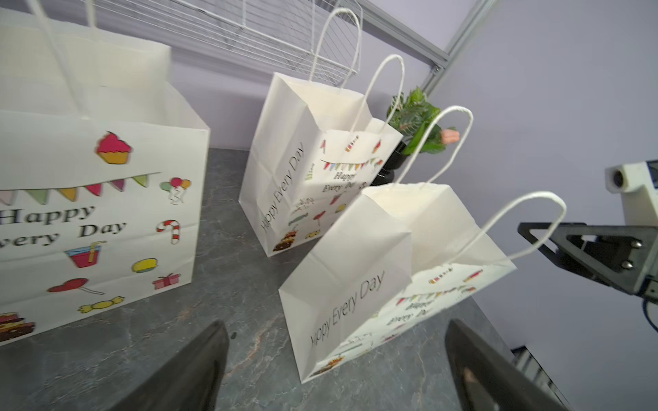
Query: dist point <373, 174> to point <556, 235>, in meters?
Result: About 0.290 m.
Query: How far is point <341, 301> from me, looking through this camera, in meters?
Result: Roughly 0.307 m from the viewpoint.
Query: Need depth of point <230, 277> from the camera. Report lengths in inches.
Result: The depth is 15.6 in.
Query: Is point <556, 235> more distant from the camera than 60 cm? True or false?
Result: false
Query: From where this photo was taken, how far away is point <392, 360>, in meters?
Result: 0.432 m from the camera.
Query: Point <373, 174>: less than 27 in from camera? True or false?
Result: true
